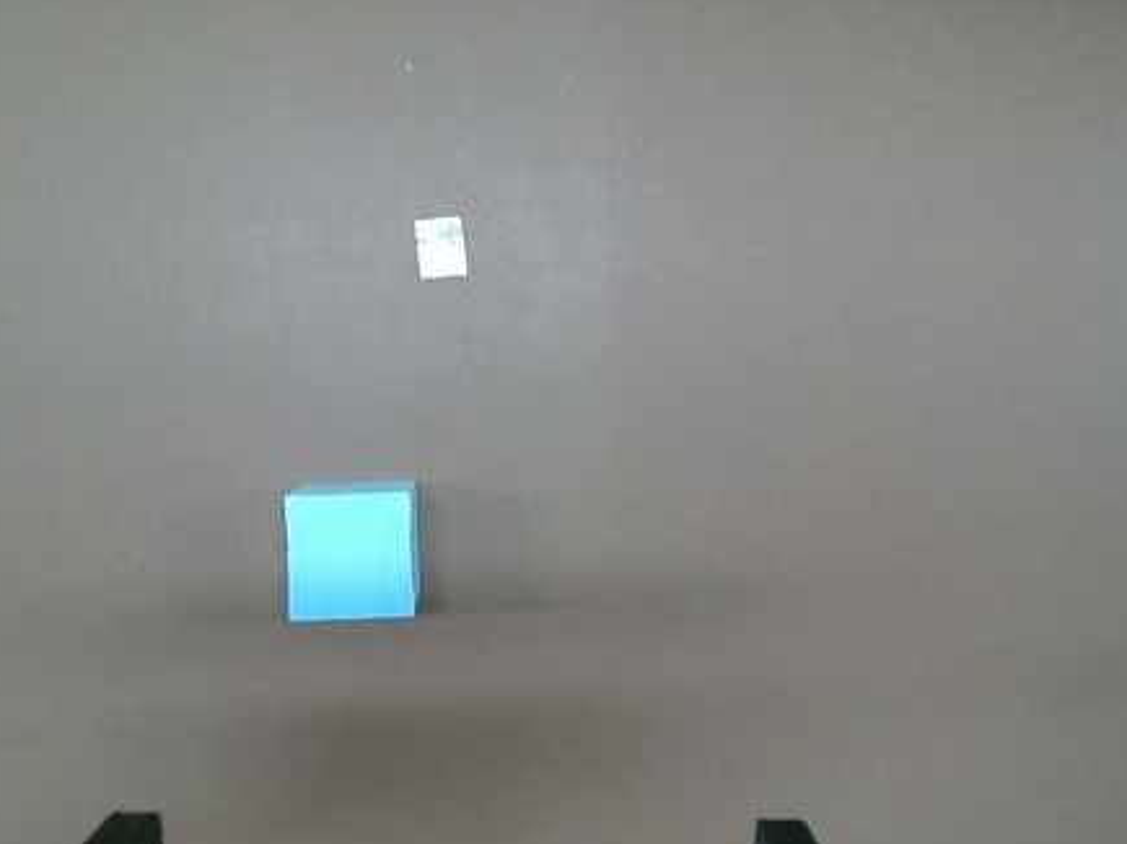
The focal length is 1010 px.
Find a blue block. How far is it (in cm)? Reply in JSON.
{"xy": [353, 532], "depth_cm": 47.8}
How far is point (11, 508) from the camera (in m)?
0.51
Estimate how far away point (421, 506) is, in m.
0.53
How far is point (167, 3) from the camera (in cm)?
49.1
